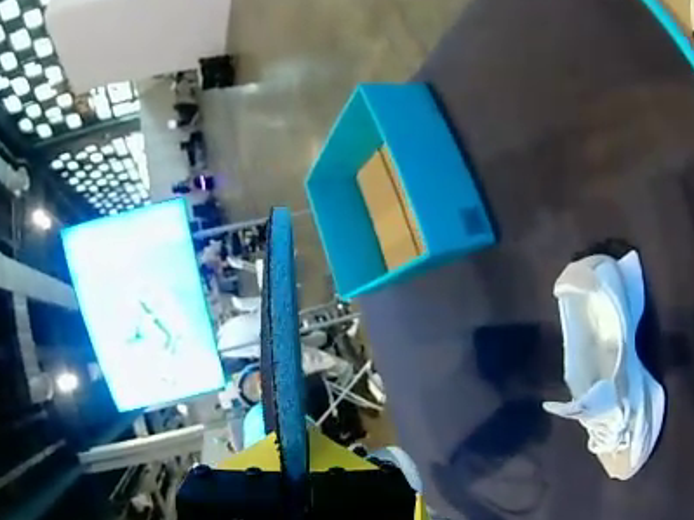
Prompt: Estimate, in the real 3D scene, the distance from point (320, 14) to point (585, 298). Measure in meters.
Response: 2.83

Prompt: Compare point (411, 221) with point (585, 298): which one is closer to the camera?
Response: point (585, 298)

Prompt: In this image, which is closer: point (279, 54) or point (428, 47)?
Response: point (428, 47)

Prompt: Quick one: depth of point (320, 14), in meters?
Response: 2.36

Prompt: Can you tell me whether point (91, 157) or point (39, 425) is closer to the camera?
Response: point (39, 425)

Prompt: Between point (279, 54) and point (411, 221), what's the distance, in meters?
Response: 3.36

Prompt: Roughly how far is point (428, 47) from point (39, 425) in the actual scene, in meters?
Response: 7.02

